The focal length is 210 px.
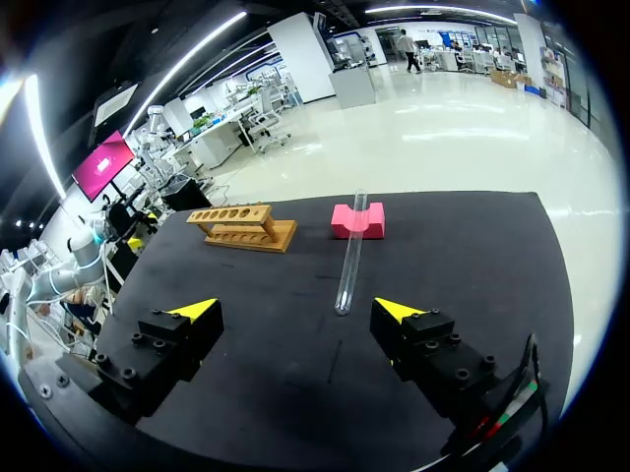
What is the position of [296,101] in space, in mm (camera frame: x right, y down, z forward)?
(-141, -3165, 4475)

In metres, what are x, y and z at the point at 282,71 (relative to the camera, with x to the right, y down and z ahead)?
(-0.571, -4.423, 4.573)

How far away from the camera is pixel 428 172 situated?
1.50 metres

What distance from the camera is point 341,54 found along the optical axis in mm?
3794

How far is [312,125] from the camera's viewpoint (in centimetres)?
317.6

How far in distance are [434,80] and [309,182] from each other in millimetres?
4296

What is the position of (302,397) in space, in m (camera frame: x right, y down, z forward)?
(0.000, 0.202, 0.188)

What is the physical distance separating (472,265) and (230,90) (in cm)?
513.9

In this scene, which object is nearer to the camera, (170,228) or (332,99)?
(170,228)

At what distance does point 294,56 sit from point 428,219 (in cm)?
514.0

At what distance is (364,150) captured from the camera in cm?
206.9

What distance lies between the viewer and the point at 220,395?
8.38 inches

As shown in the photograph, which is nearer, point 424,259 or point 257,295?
point 424,259

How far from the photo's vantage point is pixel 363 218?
1.036 feet

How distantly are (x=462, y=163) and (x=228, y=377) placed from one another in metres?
2.11

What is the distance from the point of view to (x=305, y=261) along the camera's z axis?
0.34 metres

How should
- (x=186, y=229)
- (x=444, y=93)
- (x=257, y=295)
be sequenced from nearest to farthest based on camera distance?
(x=257, y=295) < (x=186, y=229) < (x=444, y=93)

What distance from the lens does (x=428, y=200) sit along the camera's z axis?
1.049ft

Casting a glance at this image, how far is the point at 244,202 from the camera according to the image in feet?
7.27

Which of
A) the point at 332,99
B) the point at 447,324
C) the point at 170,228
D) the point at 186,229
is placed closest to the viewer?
the point at 447,324

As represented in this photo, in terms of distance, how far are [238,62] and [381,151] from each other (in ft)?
18.77

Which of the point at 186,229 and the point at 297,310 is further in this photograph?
the point at 186,229

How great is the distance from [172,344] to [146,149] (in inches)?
124.92
